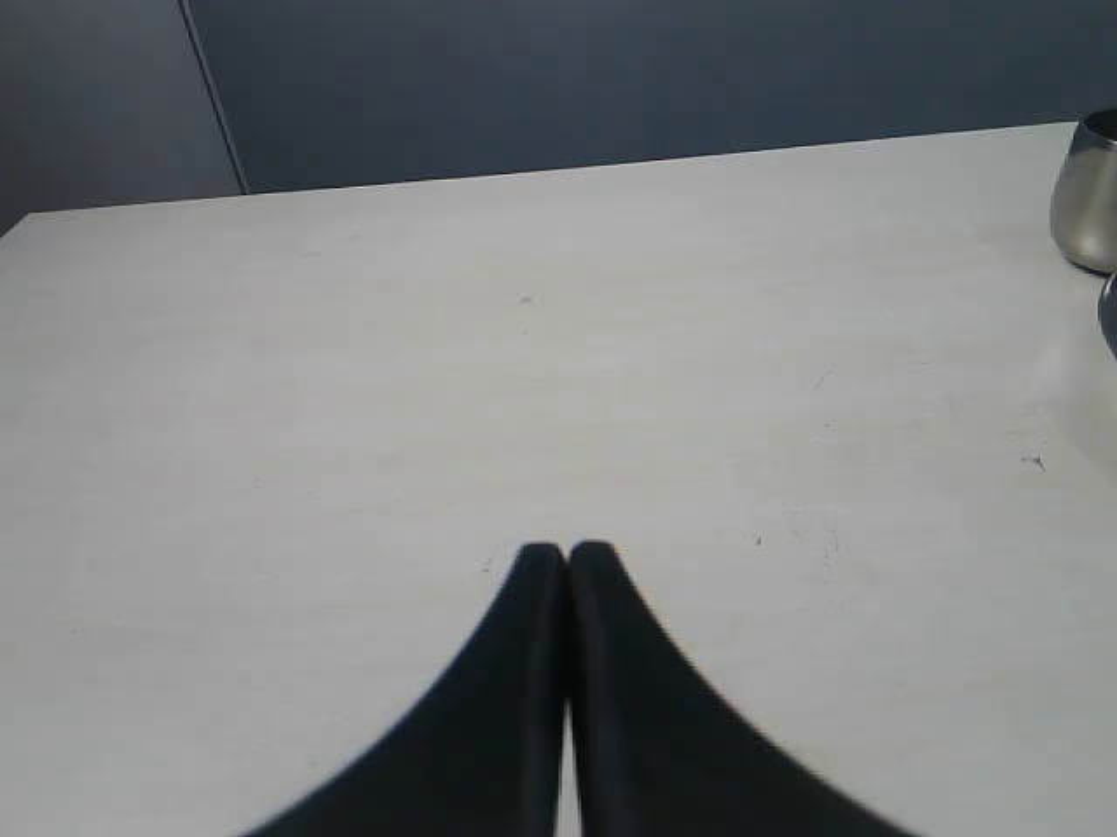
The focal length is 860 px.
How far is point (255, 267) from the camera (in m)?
0.601
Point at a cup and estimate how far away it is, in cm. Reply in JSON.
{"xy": [1086, 192], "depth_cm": 49.2}
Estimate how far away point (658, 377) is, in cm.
45.9
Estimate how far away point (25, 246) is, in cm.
65.3
